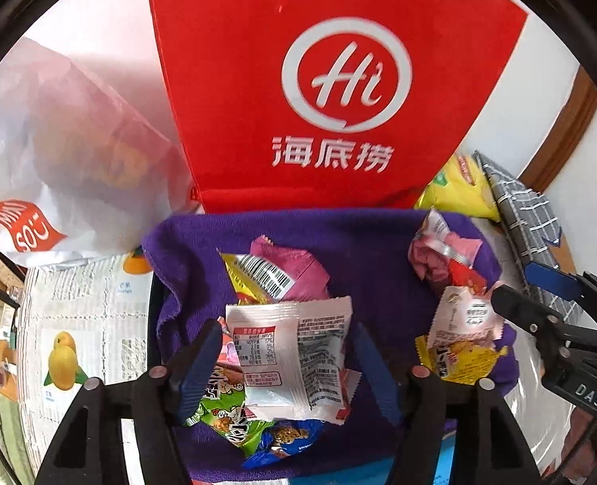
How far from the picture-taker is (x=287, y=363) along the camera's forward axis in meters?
0.109

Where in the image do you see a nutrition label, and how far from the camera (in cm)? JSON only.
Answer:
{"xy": [256, 347], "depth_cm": 11.2}

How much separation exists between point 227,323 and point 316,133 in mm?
136

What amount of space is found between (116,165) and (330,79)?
16.3cm

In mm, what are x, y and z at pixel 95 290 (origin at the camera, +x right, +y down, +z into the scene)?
(-207, 45, 183)

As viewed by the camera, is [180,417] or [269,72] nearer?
[180,417]

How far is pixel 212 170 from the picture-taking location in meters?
0.179

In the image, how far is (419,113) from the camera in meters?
0.144

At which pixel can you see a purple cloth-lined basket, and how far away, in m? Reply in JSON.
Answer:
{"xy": [373, 242], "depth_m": 0.237}

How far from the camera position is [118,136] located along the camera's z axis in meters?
0.139

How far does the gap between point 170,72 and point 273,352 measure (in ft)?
0.543

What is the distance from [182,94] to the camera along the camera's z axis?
11.7 cm

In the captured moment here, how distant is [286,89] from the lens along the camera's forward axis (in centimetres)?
12.9

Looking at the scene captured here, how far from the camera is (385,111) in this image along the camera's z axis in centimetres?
14.4

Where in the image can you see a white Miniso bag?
(55,162)

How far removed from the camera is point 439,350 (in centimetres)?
16.4

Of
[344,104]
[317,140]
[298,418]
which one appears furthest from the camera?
[317,140]

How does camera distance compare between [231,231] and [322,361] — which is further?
[231,231]

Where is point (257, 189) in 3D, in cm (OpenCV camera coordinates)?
(-3.5, -4.6, 20.4)

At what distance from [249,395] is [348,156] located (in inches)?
6.95
